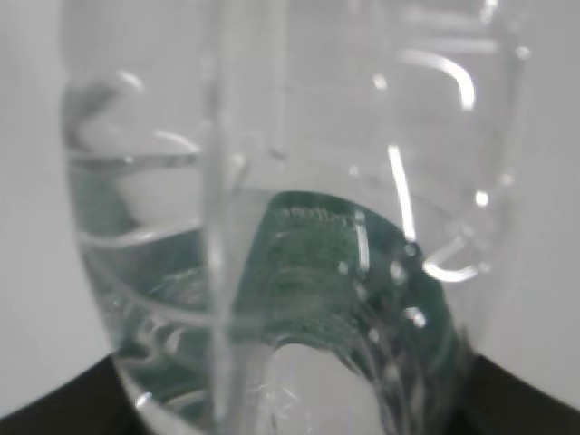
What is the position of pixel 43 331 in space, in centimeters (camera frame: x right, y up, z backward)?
(-17.0, -8.9, -30.7)

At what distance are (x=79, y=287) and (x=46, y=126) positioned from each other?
12.9cm

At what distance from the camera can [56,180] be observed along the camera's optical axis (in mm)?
317

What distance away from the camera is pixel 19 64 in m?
0.273

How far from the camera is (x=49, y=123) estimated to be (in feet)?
1.003

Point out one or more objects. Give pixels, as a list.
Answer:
- bottle [300,181]

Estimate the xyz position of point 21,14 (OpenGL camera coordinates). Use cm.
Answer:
(-16.5, 11.4, -27.3)

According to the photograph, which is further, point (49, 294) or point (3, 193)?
point (49, 294)

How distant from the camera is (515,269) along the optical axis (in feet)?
0.967

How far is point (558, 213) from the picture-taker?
289 millimetres

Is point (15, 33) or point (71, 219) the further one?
point (71, 219)

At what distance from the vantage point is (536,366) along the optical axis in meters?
0.284

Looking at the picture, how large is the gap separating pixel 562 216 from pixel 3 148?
0.344 metres

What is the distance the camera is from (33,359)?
0.973 ft

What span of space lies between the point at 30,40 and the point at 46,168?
0.269 ft

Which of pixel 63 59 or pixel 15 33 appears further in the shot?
pixel 63 59

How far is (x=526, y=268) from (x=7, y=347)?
32.8 centimetres

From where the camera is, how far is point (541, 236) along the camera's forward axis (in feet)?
0.954
